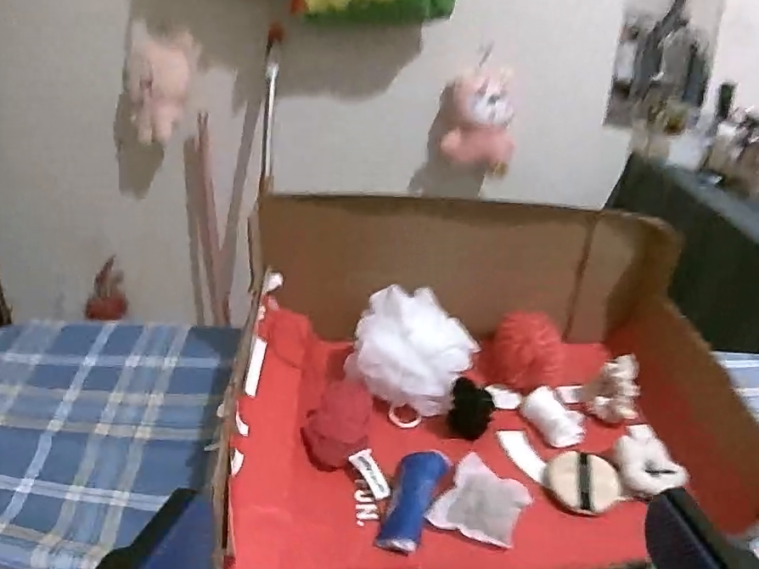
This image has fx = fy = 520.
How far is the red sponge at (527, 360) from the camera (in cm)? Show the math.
Actual size ~ 6.4 cm
Edges: (527, 312), (527, 391)
Apparent size = 391 - 312 = 79 px
Depth = focal length * actual size / apparent size = 520 * 6.4 / 79 = 42.1 cm
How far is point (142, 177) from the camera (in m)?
1.141
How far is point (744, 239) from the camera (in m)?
0.830
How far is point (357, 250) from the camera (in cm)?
41.9
